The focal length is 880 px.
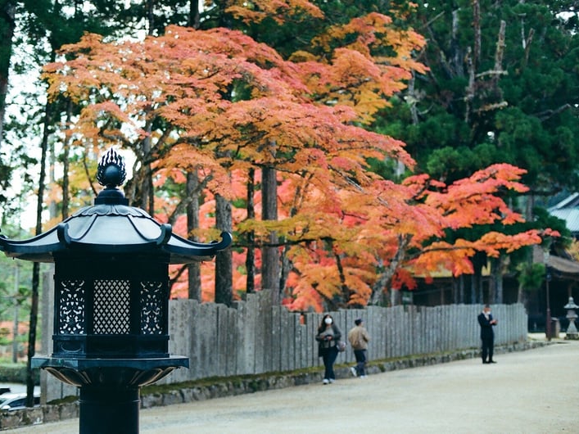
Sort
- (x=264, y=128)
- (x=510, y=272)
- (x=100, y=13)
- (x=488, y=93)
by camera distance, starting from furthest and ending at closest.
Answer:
(x=510, y=272) > (x=488, y=93) > (x=100, y=13) > (x=264, y=128)

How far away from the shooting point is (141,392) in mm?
14762

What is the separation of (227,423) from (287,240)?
927 cm

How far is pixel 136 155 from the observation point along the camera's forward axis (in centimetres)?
1617

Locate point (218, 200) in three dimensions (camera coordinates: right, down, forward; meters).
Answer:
(-1.55, -0.37, 19.25)

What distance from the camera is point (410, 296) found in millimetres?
39638

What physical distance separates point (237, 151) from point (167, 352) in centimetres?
1012

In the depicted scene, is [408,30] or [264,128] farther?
[408,30]

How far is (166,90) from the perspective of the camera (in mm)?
14758

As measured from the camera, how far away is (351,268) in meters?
25.1

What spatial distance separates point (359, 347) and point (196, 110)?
300 inches

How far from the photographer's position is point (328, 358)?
61.1 feet

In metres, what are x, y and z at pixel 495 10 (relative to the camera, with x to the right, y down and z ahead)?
(6.86, -6.88, 29.45)

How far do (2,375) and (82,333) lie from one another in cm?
2646

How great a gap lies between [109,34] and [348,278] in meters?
10.7

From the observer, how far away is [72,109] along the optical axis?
755 inches

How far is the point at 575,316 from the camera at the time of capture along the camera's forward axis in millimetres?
34840

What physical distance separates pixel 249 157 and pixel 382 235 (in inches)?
217

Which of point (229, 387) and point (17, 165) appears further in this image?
point (17, 165)

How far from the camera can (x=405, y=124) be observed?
97.1ft

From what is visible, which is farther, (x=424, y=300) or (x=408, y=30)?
(x=424, y=300)

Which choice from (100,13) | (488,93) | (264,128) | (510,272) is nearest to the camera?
(264,128)

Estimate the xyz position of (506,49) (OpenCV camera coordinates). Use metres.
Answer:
(7.31, -5.64, 29.84)
